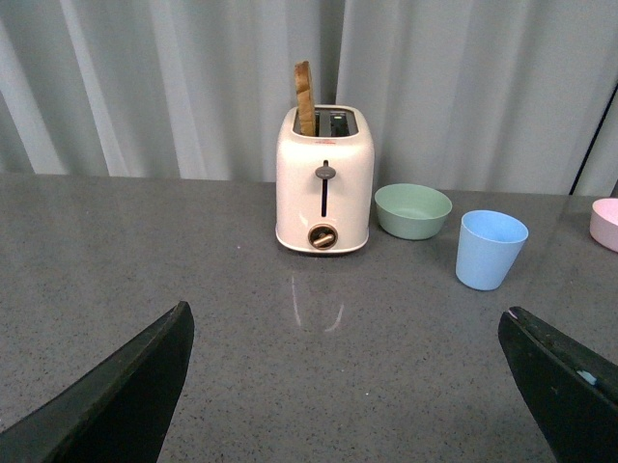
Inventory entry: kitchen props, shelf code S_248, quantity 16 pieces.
- Estimate the true distance between the cream toaster @ (323,181) and pixel (485,54). (Unit: metres)
- 0.386 m
- Check: pixel (482,294) nearer than 0.35 m to camera? Write 1 for yes and 0 for no.
- 0
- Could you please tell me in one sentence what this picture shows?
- A cream toaster with a brown slice sticking out of it stands on a dark grey surface beside a green bowl, a blue cup and a partly visible pink item, with two dark gripper fingers in the foreground.
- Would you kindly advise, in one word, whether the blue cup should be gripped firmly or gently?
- Gently
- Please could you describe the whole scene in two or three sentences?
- Several kitchen items are set out towards the back of a dark grey speckled surface, in front of a pale grey curtain. The left side of the surface is mostly empty, while the items are in the middle and on the right. Two dark gripper fingers reach in from the lower corners.
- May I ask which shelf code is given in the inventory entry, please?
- Shelf code S_248
- Is the cream toaster @ (323,181) more distant from the camera than 0.6 m? Write 1 for yes and 0 for no.
- 0
